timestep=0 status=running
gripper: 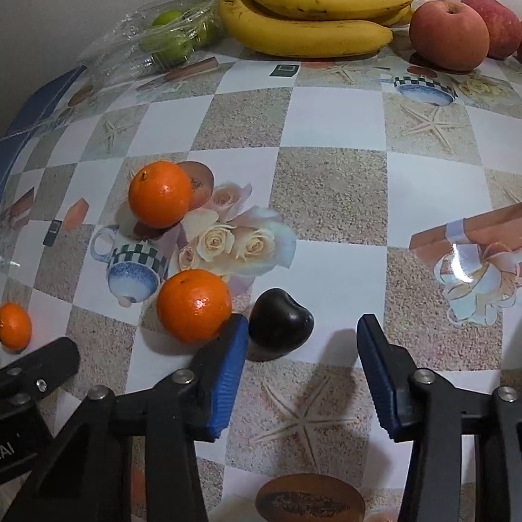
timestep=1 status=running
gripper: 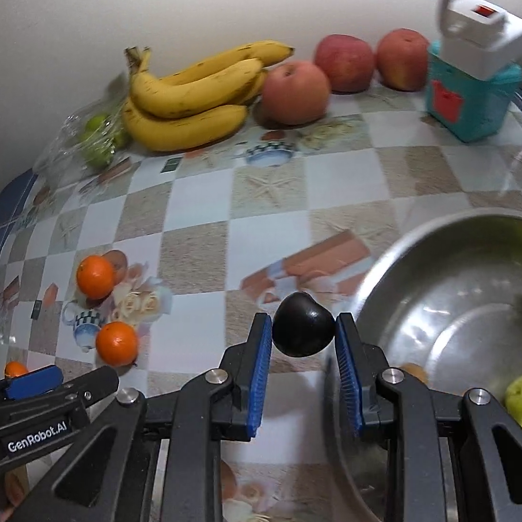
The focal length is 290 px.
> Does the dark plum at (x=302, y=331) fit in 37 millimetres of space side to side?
Yes.
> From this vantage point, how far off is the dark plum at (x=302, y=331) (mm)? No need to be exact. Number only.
118
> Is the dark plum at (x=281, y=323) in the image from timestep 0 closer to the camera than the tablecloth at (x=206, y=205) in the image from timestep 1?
Yes.
